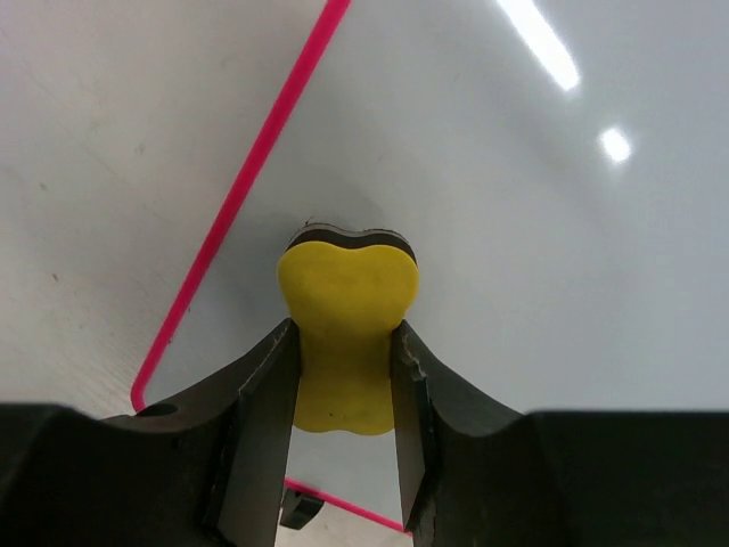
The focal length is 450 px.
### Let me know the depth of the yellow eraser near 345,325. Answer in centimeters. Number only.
13.2

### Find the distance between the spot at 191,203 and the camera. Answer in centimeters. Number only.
25.2

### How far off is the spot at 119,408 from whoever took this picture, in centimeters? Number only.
24.3

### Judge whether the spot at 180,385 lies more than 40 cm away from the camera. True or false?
False

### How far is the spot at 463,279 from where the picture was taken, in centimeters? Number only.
17.2

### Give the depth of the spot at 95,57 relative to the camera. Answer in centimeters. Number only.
23.7

